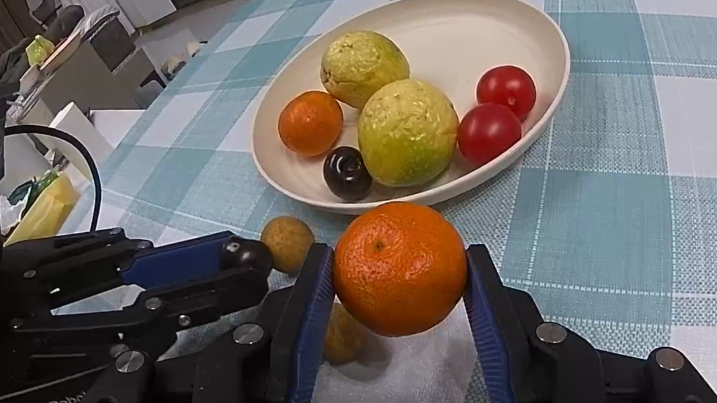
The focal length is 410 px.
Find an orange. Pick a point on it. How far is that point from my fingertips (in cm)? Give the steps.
Where the fingertips would meet: at (400, 270), depth ≈ 12.9 cm
Orange: at (398, 257), depth ≈ 10.4 cm
Ahead = object depth - fingertip depth = 10.4 - 12.9 = -2.5 cm
Right of the fingertips ≈ -0.1 cm
Down from the fingertips ≈ -1.1 cm
Straight-line distance = √(ahead² + right² + down²) = √((-2.5)² + (-0.1)² + (-1.1)²) = 2.7 cm
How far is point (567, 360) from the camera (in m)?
0.067
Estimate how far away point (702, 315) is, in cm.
11.3
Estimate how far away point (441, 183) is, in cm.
19.3
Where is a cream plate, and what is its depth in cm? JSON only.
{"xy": [453, 36], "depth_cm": 27.9}
